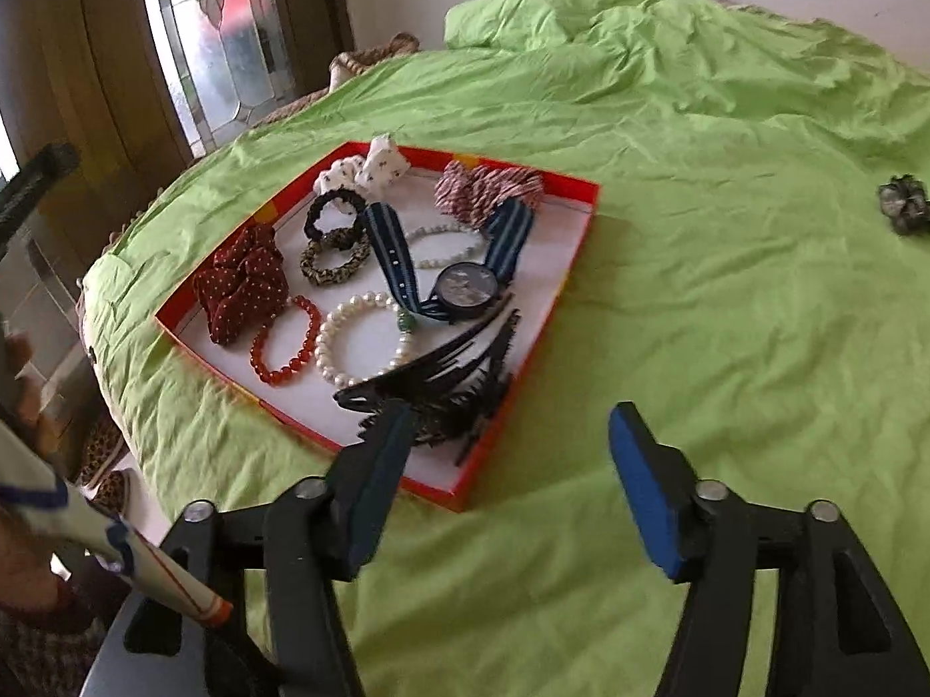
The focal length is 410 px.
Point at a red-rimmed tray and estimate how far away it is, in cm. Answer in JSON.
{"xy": [303, 405], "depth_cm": 20.8}
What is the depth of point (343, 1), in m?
0.906
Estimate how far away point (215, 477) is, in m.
0.176
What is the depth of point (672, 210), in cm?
33.4
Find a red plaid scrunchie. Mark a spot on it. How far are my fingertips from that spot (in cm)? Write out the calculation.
Where the fingertips would meet: at (512, 413), depth ≈ 12.9 cm
Red plaid scrunchie: at (466, 195), depth ≈ 30.3 cm
Forward = object depth − fingertip depth = 30.3 − 12.9 = 17.4 cm
Right of the fingertips ≈ -3.3 cm
Down from the fingertips ≈ -11.7 cm
Straight-line distance = √(forward² + right² + down²) = √(17.4² + (-3.3)² + (-11.7)²) = 21.2 cm
